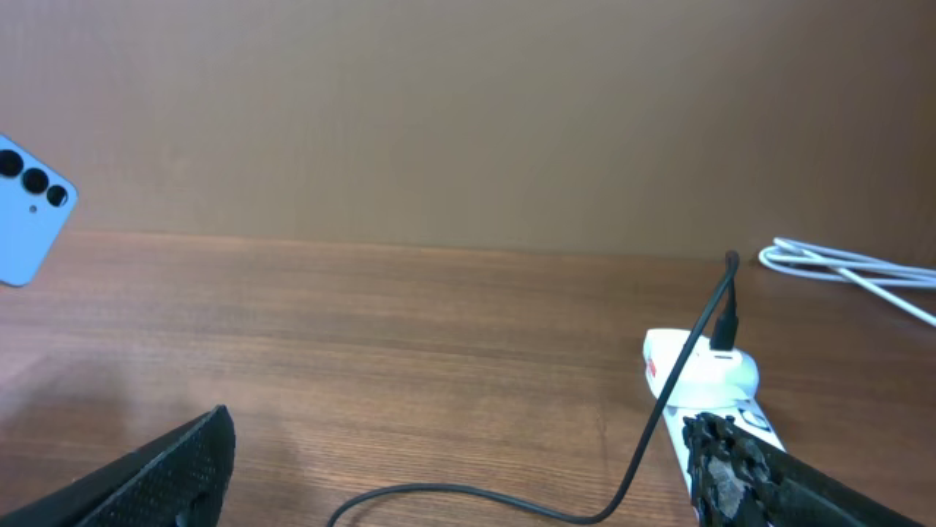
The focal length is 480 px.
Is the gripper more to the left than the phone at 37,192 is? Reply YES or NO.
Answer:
NO.
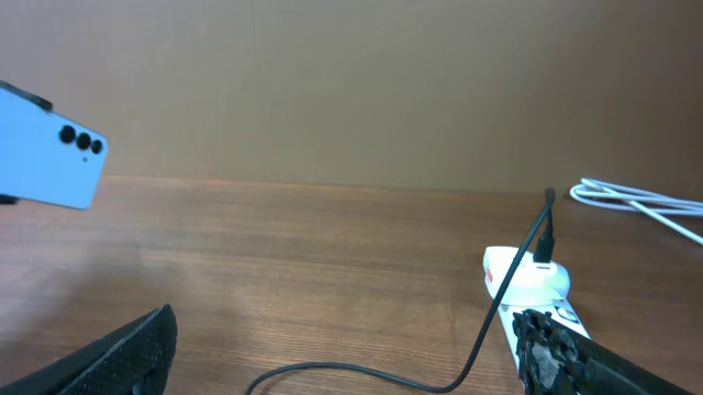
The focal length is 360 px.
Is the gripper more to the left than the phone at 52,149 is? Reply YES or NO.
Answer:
NO.
